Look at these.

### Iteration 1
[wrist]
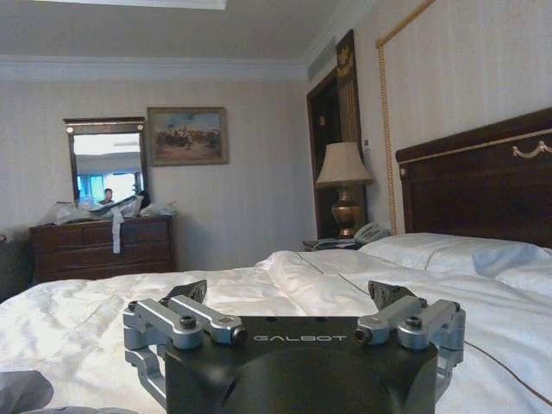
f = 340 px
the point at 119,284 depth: 4.9 feet
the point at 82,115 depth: 11.1 feet
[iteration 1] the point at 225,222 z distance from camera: 12.2 feet

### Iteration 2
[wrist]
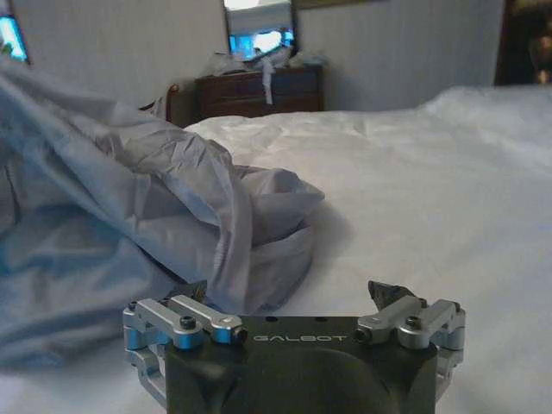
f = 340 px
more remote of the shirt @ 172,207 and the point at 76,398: the shirt @ 172,207

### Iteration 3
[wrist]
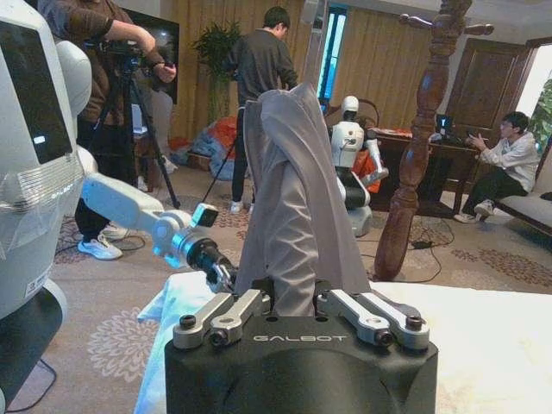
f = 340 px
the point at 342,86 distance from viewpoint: 16.5 feet
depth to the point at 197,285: 2.9 feet

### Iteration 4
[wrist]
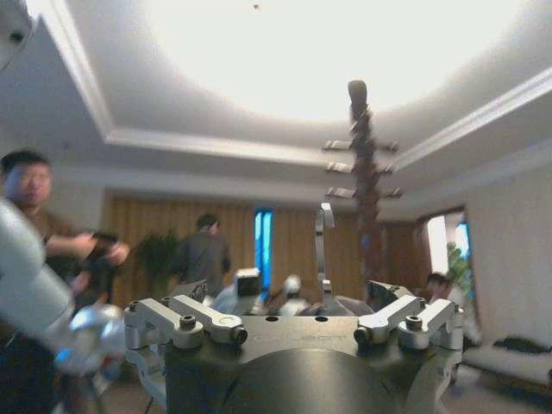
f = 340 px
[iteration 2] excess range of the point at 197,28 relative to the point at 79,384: 10.5 feet

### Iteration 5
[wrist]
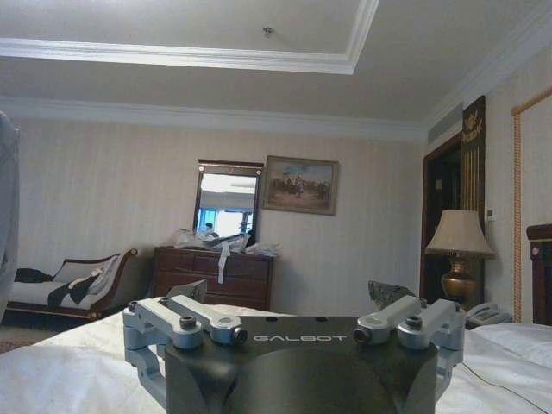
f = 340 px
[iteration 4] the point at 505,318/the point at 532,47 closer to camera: the point at 532,47
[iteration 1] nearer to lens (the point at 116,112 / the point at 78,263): the point at 78,263
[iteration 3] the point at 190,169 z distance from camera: 13.9 feet
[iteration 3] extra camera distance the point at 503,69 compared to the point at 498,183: 3.1 feet
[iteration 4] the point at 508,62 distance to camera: 7.8 feet
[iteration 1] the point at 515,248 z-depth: 4.2 feet
